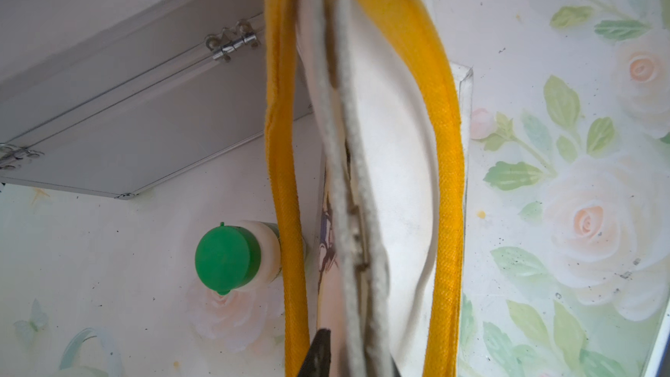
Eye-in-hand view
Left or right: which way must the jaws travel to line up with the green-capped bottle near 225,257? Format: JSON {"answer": "left"}
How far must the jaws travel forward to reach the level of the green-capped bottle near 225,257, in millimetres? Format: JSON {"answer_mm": 75}
